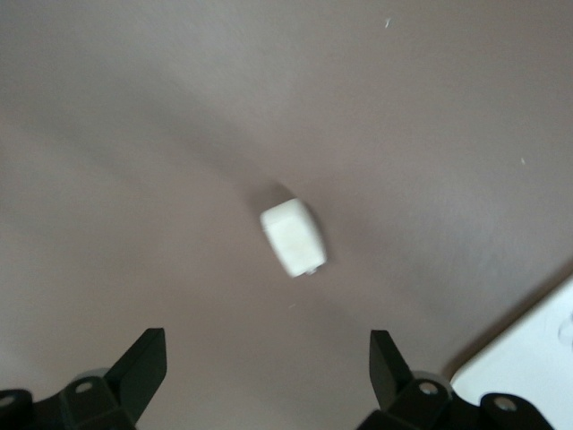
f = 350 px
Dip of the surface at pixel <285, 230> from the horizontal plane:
2°
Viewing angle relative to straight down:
14°
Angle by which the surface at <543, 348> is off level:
1°
